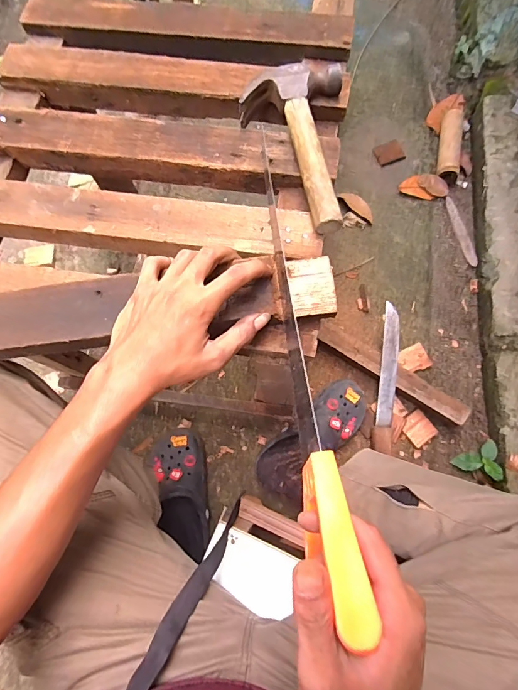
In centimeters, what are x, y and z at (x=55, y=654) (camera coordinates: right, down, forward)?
(-19.1, 29.0, 36.6)

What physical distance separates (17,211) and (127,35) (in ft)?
1.05

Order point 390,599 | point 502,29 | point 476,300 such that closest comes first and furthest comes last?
point 390,599, point 476,300, point 502,29

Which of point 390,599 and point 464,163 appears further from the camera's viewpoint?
point 464,163

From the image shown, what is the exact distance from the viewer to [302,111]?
443 millimetres

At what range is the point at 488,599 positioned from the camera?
16.58 inches

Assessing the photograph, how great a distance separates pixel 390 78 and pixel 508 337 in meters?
0.76

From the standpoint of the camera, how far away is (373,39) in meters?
1.10

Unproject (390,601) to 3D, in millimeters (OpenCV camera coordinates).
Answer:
(70, 138, 211)

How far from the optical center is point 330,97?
1.579 feet

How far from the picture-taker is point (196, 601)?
42.7 cm

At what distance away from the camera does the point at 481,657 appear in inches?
15.33

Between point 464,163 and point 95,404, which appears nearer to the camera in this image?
point 95,404

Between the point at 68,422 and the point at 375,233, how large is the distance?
0.80 m

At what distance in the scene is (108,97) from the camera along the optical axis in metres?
0.52

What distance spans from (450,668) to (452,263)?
763 millimetres

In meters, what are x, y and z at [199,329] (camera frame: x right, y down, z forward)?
(-0.049, -0.013, 0.326)

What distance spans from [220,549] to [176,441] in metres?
0.29

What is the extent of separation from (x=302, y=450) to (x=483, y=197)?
700 mm

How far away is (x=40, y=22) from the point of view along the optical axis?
0.55m

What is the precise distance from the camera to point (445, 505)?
0.53m

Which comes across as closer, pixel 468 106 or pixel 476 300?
pixel 476 300

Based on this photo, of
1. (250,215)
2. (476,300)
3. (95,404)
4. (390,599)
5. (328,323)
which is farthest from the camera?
(476,300)
